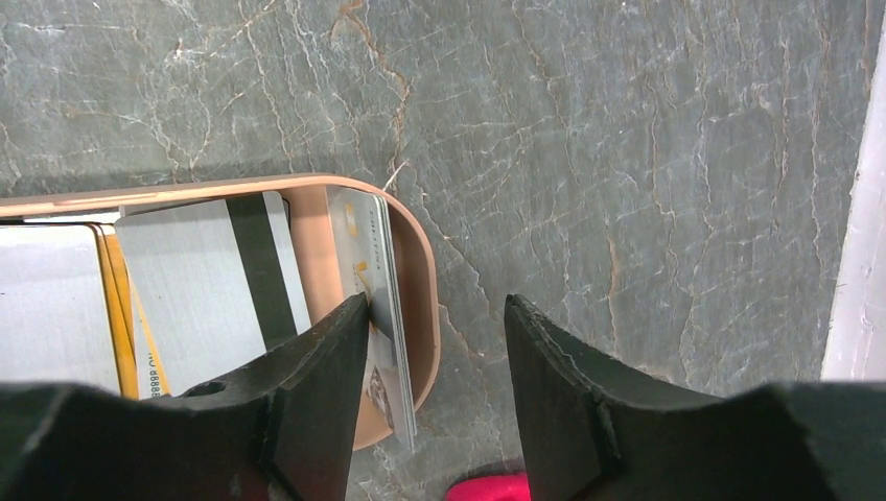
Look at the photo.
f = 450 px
Tell me how far the end effector's fingertips are from the grey credit card near (358, 208). [centimeters] approx. 4.0 cm
